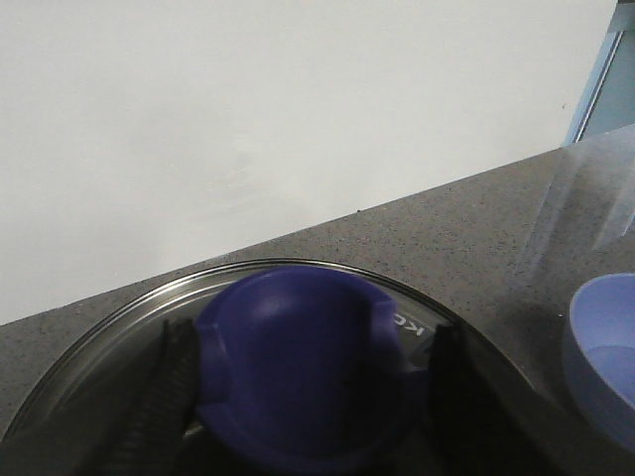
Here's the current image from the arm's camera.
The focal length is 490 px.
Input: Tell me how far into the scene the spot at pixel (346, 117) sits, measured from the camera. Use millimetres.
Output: ~441 millimetres.
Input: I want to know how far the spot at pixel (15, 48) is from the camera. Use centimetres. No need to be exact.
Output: ~27 centimetres.
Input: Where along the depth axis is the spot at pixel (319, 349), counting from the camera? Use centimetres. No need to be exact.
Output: ~12 centimetres.
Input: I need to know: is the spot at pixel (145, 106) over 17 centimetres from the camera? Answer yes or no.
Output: Yes.
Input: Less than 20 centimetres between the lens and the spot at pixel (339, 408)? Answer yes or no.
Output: Yes.
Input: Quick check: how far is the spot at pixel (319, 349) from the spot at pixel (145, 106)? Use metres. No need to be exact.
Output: ~0.26 metres.
